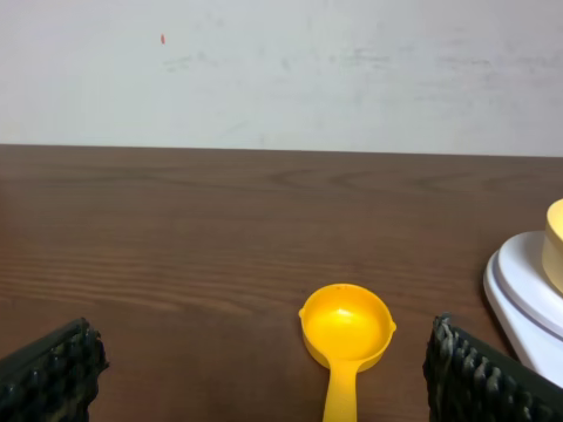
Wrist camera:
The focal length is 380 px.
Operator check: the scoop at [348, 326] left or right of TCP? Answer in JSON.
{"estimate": "right"}
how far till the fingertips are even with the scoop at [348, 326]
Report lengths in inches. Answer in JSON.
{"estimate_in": 6.1}
